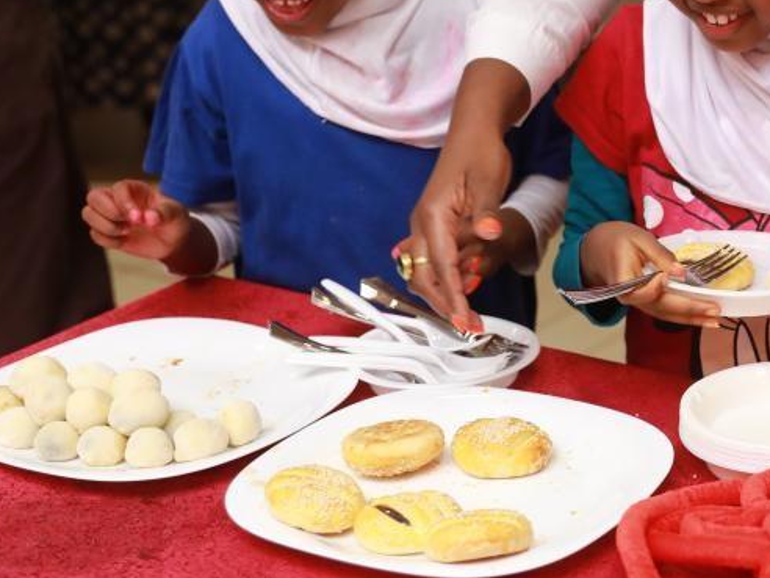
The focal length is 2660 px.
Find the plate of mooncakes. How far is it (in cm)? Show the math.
Location: (451, 483)
Edge pixels: (224, 498), (672, 462)
Span in the image = sqrt((672 - 224)^2 + (498 - 462)^2) = 449 px
Actual span ≈ 25.9 cm
Depth = focal length * actual span / span in the image = 2660 * 25.9 / 449 = 153.4 cm
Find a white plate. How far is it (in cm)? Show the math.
Location: (545, 498)
Edge pixels: (224, 494), (672, 467)
Span in the image = sqrt((672 - 224)^2 + (494 - 467)^2) = 449 px
Actual span ≈ 26.1 cm
Depth = focal length * actual span / span in the image = 2660 * 26.1 / 449 = 154.6 cm
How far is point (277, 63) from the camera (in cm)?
196.7
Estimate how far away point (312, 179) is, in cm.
195.9
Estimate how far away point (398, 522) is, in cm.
146.5
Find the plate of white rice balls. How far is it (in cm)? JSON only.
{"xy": [138, 400], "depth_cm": 159.0}
